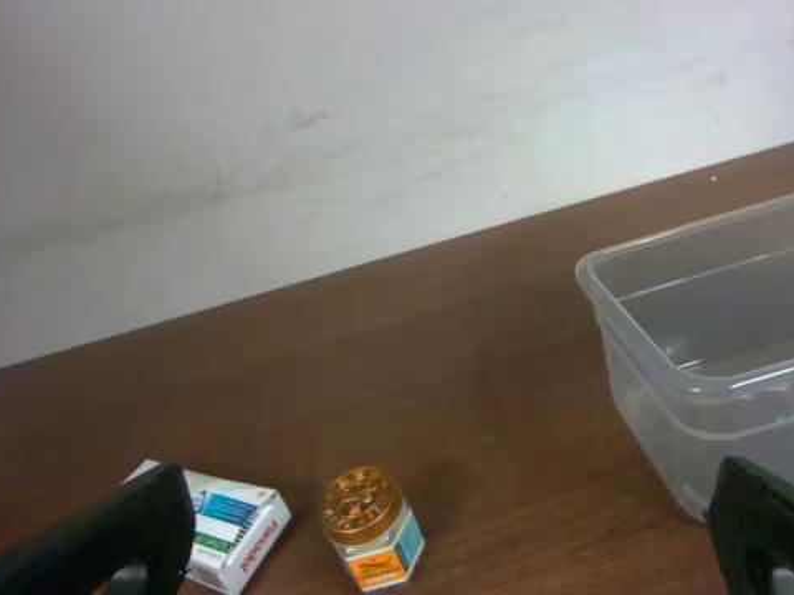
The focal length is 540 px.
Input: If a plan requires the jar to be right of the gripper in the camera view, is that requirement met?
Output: No
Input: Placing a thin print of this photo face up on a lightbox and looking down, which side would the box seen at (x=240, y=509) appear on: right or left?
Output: Left
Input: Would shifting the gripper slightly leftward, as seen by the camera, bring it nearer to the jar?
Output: Yes
